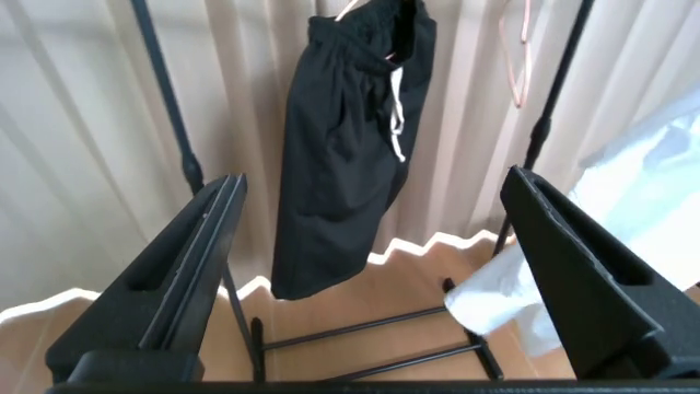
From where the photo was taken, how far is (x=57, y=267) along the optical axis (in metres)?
1.26

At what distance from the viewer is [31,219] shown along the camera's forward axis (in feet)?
3.65

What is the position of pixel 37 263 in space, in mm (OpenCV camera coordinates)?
(-1068, 235, 1233)

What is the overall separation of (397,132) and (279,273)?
0.35m

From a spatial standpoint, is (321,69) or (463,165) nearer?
(321,69)

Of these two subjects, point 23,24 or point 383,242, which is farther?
point 383,242

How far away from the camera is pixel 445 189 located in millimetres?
1434

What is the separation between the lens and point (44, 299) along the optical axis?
1.35 m

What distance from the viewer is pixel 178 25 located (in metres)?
0.85

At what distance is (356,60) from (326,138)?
0.433 feet

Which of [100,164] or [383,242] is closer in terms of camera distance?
[100,164]

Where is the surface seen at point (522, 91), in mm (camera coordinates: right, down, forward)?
(575, -340, 1165)

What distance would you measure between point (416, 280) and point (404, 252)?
0.16 metres

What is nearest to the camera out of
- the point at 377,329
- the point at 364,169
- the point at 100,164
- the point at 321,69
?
the point at 321,69

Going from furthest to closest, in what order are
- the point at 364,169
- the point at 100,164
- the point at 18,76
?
the point at 100,164 → the point at 18,76 → the point at 364,169

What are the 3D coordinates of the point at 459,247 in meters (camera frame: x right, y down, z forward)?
(0.517, 0.237, 1.630)

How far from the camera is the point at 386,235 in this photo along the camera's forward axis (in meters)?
1.46

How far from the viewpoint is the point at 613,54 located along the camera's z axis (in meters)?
1.14

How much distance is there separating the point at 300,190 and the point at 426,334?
3.193 feet

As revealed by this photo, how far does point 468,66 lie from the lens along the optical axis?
3.588 ft

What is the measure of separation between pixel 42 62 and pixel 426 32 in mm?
888

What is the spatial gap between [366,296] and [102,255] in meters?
0.98

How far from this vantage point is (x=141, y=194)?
1.12 metres
